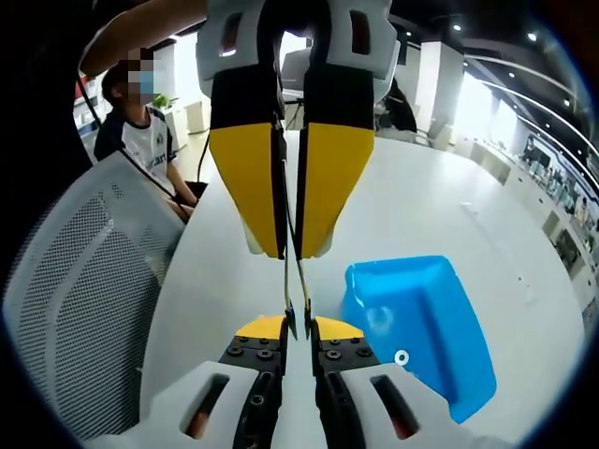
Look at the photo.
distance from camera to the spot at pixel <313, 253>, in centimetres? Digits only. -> 7.0
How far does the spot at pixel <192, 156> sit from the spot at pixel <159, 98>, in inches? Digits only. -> 55.9
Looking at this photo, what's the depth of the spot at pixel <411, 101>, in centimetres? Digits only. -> 277.8
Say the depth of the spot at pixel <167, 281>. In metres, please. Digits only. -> 0.193
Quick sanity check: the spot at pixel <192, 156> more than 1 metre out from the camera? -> yes
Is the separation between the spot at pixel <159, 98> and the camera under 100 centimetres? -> no
